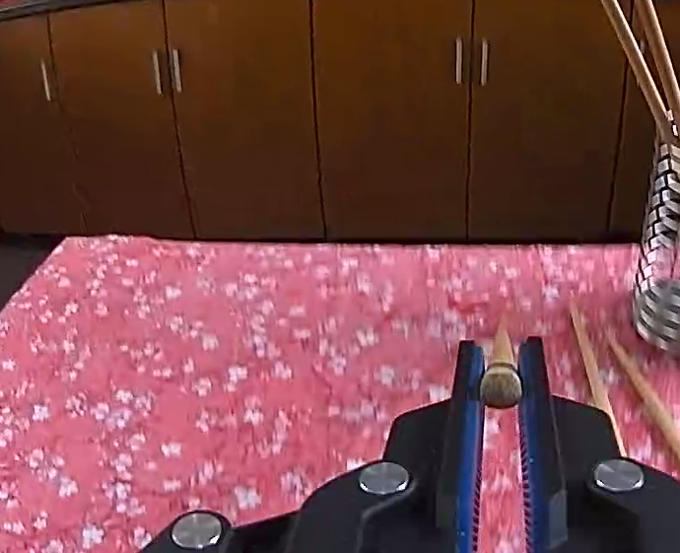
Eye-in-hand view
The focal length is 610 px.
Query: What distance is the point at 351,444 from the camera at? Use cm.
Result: Seen from the camera, the point at 351,444 lies at a depth of 28.7cm.
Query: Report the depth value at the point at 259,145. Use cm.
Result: From the lens, the point at 259,145 is about 145.7cm away.
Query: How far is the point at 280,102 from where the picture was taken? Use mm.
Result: The range from the camera to the point at 280,102 is 1389mm.
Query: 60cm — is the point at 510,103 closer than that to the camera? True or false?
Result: false
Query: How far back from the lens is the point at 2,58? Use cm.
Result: The point at 2,58 lies at roughly 143.2cm from the camera.
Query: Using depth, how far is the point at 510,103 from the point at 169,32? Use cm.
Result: The distance separating the point at 510,103 and the point at 169,32 is roughly 83.1cm.
